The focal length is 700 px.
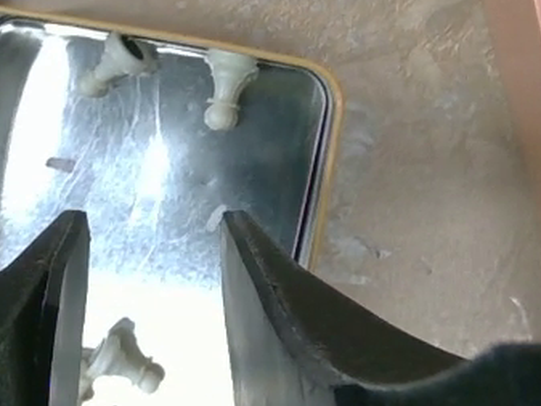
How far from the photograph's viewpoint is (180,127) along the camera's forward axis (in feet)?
0.727

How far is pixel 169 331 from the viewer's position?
0.231 metres

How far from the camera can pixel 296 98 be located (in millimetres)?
218

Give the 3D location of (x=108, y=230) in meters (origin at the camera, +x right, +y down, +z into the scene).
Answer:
(-0.054, 0.009, 0.227)

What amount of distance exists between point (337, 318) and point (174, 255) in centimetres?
14.2

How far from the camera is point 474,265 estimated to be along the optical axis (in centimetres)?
23.0

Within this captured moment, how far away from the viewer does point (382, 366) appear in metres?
0.072

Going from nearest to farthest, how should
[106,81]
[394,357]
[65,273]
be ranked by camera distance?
[394,357]
[65,273]
[106,81]

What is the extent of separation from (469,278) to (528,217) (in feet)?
0.084

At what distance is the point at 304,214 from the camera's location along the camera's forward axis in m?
0.222

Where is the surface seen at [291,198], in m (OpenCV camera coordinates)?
(0.006, -0.002, 0.223)

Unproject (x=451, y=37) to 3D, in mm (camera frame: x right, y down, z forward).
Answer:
(54, -51, 220)

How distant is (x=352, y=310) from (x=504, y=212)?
146 millimetres

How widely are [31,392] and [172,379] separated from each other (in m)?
0.159

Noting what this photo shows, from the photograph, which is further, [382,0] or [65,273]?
[382,0]

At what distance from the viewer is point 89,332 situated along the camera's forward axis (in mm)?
231

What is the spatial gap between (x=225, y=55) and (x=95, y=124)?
5.1 centimetres

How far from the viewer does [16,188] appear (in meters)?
0.226

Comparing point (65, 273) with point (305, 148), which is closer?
point (65, 273)

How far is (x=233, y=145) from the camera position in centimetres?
22.2

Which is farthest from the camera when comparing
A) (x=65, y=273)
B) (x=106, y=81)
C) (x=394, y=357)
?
(x=106, y=81)

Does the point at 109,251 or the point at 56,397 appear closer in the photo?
the point at 56,397

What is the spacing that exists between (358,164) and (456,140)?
0.099 feet
